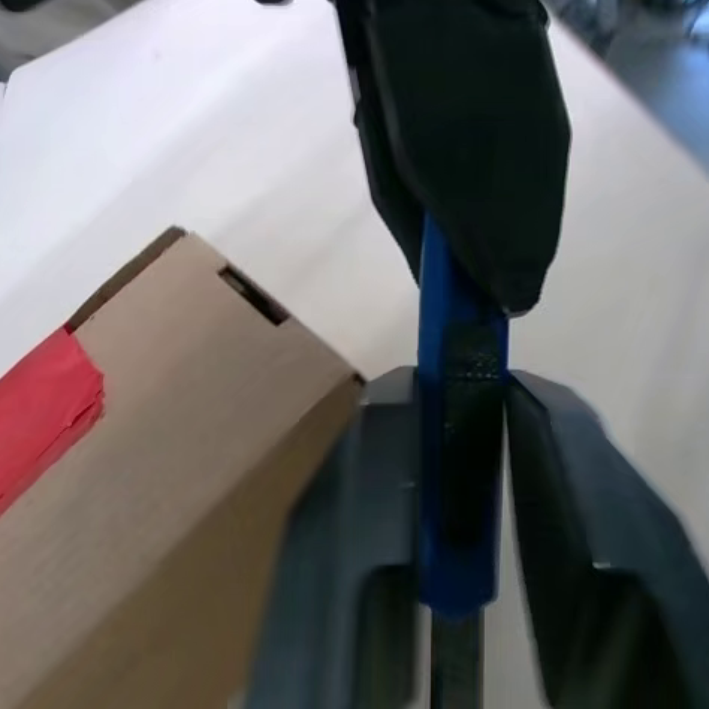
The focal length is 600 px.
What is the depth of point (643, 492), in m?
0.067
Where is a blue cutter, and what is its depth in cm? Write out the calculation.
Position in the image: (447, 440)
Opposite edges: (462, 274), (462, 615)
Size in pixels = 615 - 274 = 341 px
True size ≈ 5.5 cm
Depth = focal length * true size / size in pixels = 600 * 5.5 / 341 = 9.7 cm
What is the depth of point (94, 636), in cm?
8.9
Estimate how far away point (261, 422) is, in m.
0.103
